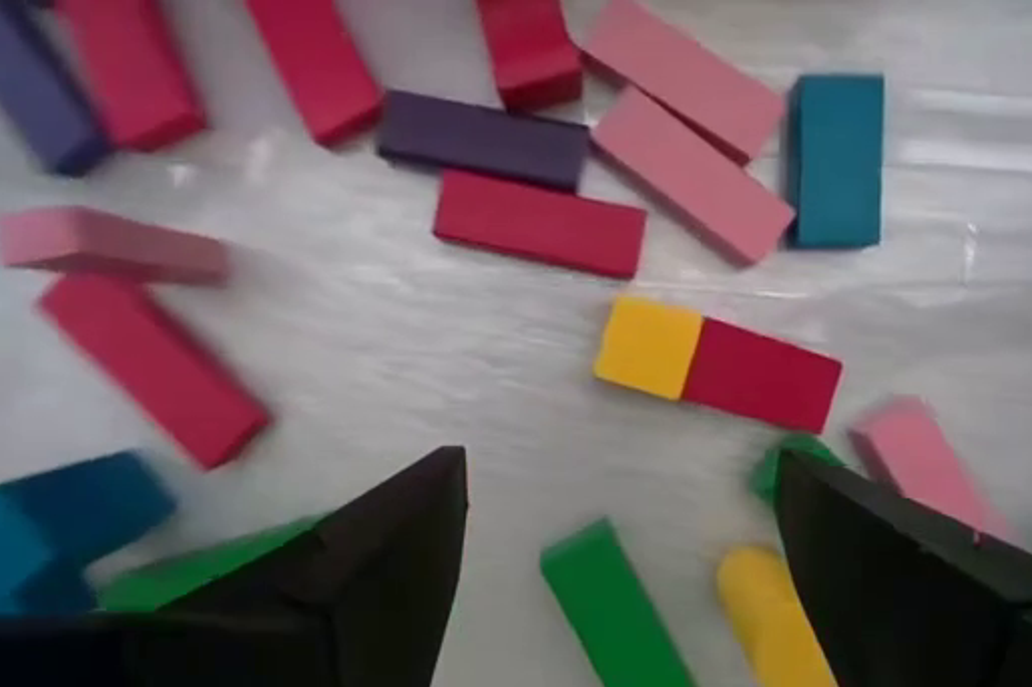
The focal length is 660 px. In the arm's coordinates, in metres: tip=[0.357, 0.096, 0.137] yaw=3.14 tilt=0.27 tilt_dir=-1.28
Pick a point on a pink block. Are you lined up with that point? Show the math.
Pink block: pixel (729, 209)
Spot straight below the gripper: (628, 384)
Gap right in the image ≈ 0.036 m
Gap up in the image ≈ 0.060 m
Image right, in the arm's axes = (cos(yaw), sin(yaw)) = (cos(3.14), sin(3.14)) = (-1.000, 0.002)
Image up, in the arm's axes = (-sin(yaw), cos(yaw)) = (-0.002, -1.000)
Move = gap right × image right + gap up × image up = 0.036 × (-1.000, 0.002) + 0.060 × (-0.002, -1.000) = (-0.036, -0.060) m
Target = tip + move = (0.357, 0.096) + (-0.036, -0.060) = (0.321, 0.036) m
Distance to move = √((-0.036)² + (-0.060)²) = 0.070 m
Lined up (within 0.02 m)? 0.070 ≥ 0.02, so no
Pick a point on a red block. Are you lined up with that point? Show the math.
Red block: pixel (517, 219)
Spot straight below the gripper: (628, 384)
Gap right in the image ≈ -0.040 m
Gap up in the image ≈ 0.057 m
Image right, in the arm's axes = (cos(yaw), sin(yaw)) = (cos(3.14), sin(3.14)) = (-1.000, 0.002)
Image up, in the arm's axes = (-sin(yaw), cos(yaw)) = (-0.002, -1.000)
Move = gap right × image right + gap up × image up = -0.040 × (-1.000, 0.002) + 0.057 × (-0.002, -1.000) = (0.040, -0.057) m
Target = tip + move = (0.357, 0.096) + (0.040, -0.057) = (0.397, 0.039) m
Distance to move = √(0.040² + (-0.057)²) = 0.070 m
Lined up (within 0.02 m)? 0.070 ≥ 0.02, so no
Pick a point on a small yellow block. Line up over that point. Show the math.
Small yellow block: pixel (655, 330)
Spot straight below the gripper: (628, 384)
Gap right in the image ≈ 0.009 m
Gap up in the image ≈ 0.018 m
Image right, in the arm's axes = (cos(yaw), sin(yaw)) = (cos(3.14), sin(3.14)) = (-1.000, 0.002)
Image up, in the arm's axes = (-sin(yaw), cos(yaw)) = (-0.002, -1.000)
Move = gap right × image right + gap up × image up = 0.009 × (-1.000, 0.002) + 0.018 × (-0.002, -1.000) = (-0.009, -0.018) m
Target = tip + move = (0.357, 0.096) + (-0.009, -0.018) = (0.348, 0.078) m
Distance to move = √((-0.009)² + (-0.018)²) = 0.02012 m
Already lined up (within 0.02 m)? 0.02012 ≥ 0.02, so no
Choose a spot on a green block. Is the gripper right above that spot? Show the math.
Green block: pixel (587, 571)
Spot straight below the gripper: (628, 384)
Gap right in the image ≈ -0.014 m
Gap up in the image ≈ -0.072 m
Image right, in the arm's axes = (cos(yaw), sin(yaw)) = (cos(3.14), sin(3.14)) = (-1.000, 0.002)
Image up, in the arm's axes = (-sin(yaw), cos(yaw)) = (-0.002, -1.000)
Move = gap right × image right + gap up × image up = -0.014 × (-1.000, 0.002) + (-0.072) × (-0.002, -1.000) = (0.014, 0.072) m
Target = tip + move = (0.357, 0.096) + (0.014, 0.072) = (0.371, 0.168) m
Distance to move = √(0.014² + 0.072²) = 0.073 m
Lined up (within 0.02 m)? 0.073 ≥ 0.02, so no
